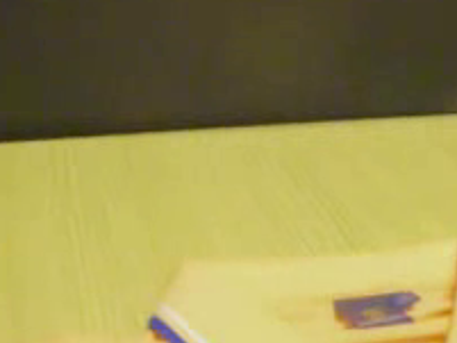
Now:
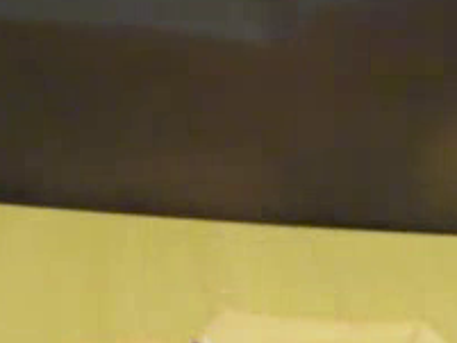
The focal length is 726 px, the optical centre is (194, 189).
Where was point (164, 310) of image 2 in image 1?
[102, 275]
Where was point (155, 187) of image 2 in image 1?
[69, 100]
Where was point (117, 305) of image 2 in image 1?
[38, 274]
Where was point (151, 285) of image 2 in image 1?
[83, 236]
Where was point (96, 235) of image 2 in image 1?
out of view
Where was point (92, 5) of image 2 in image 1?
out of view
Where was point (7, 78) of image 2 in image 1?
out of view
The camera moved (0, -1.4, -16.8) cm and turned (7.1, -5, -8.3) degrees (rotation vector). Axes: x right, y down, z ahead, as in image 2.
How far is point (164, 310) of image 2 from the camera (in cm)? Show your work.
In image 1: (102, 275)
Lens distortion: too large to triangulate
Depth by eye ~ 51.7 cm
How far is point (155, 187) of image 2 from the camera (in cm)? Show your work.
In image 1: (69, 100)
Lens distortion: too large to triangulate
Depth by eye ~ 64.0 cm
